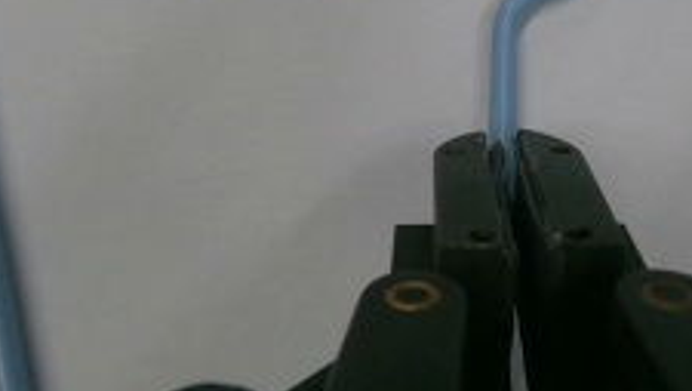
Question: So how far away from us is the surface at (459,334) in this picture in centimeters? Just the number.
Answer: 6.5

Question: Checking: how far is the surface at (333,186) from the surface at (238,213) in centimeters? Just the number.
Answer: 1.7

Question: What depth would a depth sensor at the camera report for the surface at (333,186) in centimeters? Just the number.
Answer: 11.6

